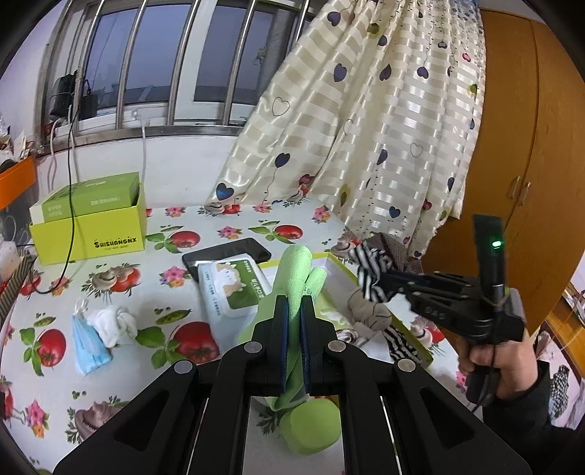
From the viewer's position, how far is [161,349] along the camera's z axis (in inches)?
9.05

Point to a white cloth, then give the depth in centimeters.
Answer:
(113, 322), 19.1 centimeters

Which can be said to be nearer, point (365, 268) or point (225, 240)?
point (365, 268)

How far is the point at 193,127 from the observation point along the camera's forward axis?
1.496ft

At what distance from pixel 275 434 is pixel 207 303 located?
6.79 inches

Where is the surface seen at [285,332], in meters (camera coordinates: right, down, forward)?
(-0.002, 0.037, 0.090)

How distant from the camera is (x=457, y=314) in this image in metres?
0.14

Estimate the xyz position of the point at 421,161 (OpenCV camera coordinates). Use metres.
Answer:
(0.469, -0.301, 0.671)

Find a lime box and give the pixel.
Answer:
[88,227]

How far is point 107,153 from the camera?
1.241 ft

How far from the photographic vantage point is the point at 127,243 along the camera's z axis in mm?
350

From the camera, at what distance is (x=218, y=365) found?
0.07 metres

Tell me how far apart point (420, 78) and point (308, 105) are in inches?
18.38

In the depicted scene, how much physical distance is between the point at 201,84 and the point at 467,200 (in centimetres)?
109.0

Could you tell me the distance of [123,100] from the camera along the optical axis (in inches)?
13.19

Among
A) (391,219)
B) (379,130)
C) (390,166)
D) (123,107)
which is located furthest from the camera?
(391,219)

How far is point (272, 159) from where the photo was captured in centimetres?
52.5

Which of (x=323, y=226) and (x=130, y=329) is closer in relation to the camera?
(x=130, y=329)

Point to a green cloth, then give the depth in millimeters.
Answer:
(298, 270), 132 millimeters

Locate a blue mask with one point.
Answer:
[88, 344]

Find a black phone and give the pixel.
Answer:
[227,254]

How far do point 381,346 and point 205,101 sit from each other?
666 mm
